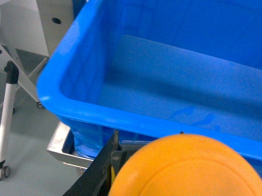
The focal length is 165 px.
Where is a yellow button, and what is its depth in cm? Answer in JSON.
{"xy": [188, 167], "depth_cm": 5.7}
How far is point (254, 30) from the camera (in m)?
0.354
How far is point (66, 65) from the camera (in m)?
0.139
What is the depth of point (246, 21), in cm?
34.0
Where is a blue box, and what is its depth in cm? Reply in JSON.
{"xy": [134, 122], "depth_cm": 12.4}
